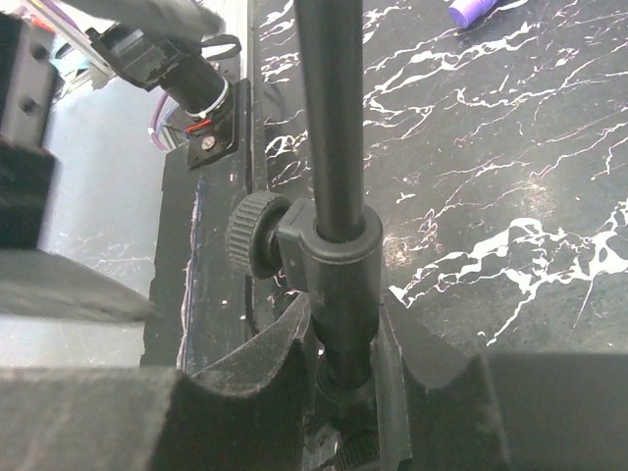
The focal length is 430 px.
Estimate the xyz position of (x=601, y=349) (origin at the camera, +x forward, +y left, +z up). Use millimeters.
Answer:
(222, -160, -64)

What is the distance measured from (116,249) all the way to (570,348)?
48.2 centimetres

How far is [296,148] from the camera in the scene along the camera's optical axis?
44.0 centimetres

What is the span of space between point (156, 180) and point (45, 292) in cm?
43.3

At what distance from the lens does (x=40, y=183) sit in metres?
0.172

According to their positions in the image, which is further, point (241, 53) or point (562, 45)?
point (241, 53)

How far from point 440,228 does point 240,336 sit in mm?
189

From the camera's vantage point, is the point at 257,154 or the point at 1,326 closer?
the point at 257,154

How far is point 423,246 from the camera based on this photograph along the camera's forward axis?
1.020 feet

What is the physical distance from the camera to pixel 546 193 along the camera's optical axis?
0.278 meters

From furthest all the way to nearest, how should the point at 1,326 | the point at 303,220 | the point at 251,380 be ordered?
the point at 1,326 > the point at 303,220 > the point at 251,380

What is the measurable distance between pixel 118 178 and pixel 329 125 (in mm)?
594

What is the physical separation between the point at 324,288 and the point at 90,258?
1.696ft

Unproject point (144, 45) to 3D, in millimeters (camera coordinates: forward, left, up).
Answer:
(443, 169, 190)

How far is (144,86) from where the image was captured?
47.9cm

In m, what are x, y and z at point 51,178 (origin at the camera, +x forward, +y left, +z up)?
(0.176, 0.102, 0.022)

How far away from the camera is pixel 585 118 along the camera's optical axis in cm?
28.9

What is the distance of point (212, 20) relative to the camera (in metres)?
0.129

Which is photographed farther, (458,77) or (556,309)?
(458,77)

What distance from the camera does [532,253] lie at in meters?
0.265

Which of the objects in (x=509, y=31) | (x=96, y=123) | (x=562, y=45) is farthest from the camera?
(x=96, y=123)

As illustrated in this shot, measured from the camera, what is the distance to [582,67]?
12.13 inches

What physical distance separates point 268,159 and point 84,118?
49.1cm
